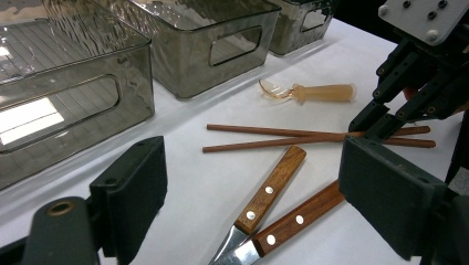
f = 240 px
Imagine arms parked at each side of the frame. Which arm, right or left, would need to stretch more to reach the chopstick near (316, 136)? Answer: Left.
Were the photo printed and hung upside down on a wall, which of the chopstick near (316, 136) or the translucent amber plastic spoon near (333, 92) would be seen nearer the ceiling? Answer: The chopstick.
If you crop this photo from the bottom edge upward, is the chopstick near (316, 136) the last of the two to be cut away, compared with the wooden handle near (254, 211)? Answer: Yes.
Should the photographer's focus distance for the wooden handle near (254, 211) be set nearer or farther compared with that for the translucent amber plastic spoon near (333, 92)? Answer: Nearer.
Numbering them 1 and 2 from the left in this photo, which gets number 1, the translucent amber plastic spoon near (333, 92) or the wooden handle near (254, 211)? Answer: The wooden handle.
In top-left-origin pixel coordinates, is the y of the translucent amber plastic spoon near (333, 92) minus the y of the wooden handle near (254, 211) negative or positive? Answer: Negative.
